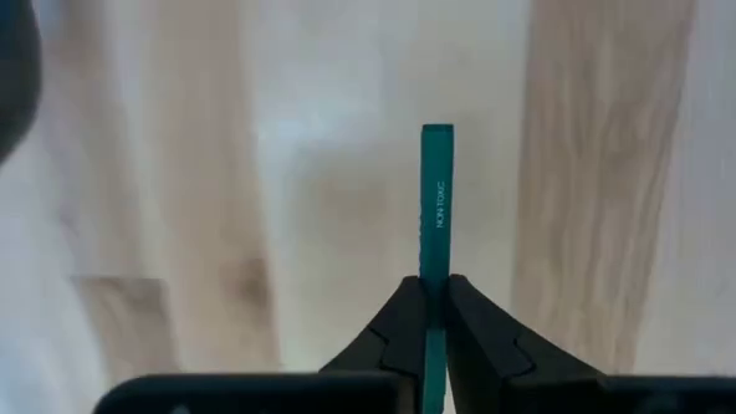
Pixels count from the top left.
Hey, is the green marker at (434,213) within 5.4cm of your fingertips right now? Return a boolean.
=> True
